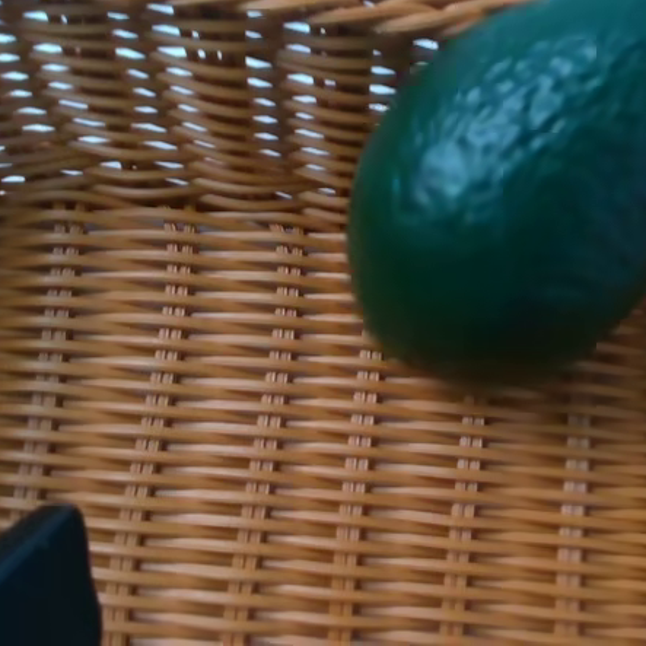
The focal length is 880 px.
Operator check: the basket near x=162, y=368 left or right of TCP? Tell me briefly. From what I can see, left.
